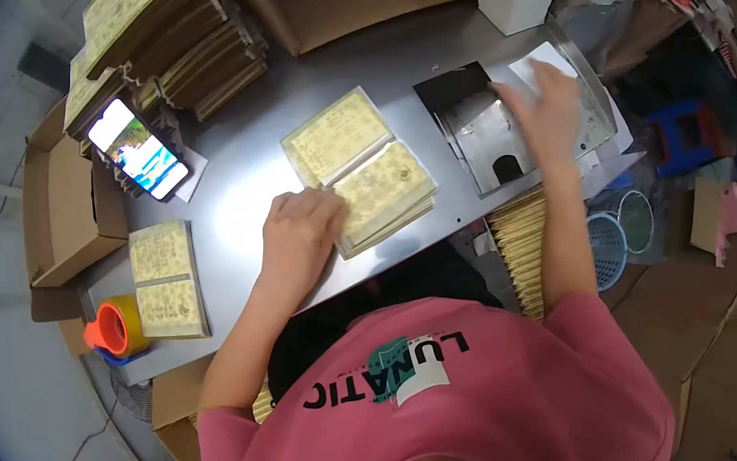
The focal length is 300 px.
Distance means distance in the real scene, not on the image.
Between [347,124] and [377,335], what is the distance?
0.836ft

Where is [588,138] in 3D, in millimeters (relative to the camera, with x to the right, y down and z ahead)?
(330, -136, 339)

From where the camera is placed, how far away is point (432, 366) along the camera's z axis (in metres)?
0.247

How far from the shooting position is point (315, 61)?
0.384 meters

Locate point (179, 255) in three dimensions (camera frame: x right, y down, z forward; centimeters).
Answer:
(-26.0, 3.6, 34.5)

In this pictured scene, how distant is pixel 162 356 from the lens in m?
0.352

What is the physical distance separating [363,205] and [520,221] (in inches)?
10.64

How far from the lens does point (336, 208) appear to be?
312 mm

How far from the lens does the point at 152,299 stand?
34.3 cm

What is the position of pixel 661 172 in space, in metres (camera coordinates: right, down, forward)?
(1.548, -0.286, 0.957)

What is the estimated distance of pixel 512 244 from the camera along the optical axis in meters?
0.449

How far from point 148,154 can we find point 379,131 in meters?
0.307

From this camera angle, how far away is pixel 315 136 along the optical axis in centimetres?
33.9

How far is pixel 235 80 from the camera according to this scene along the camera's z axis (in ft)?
1.101

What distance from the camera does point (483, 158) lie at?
521mm

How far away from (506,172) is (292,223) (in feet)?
1.386
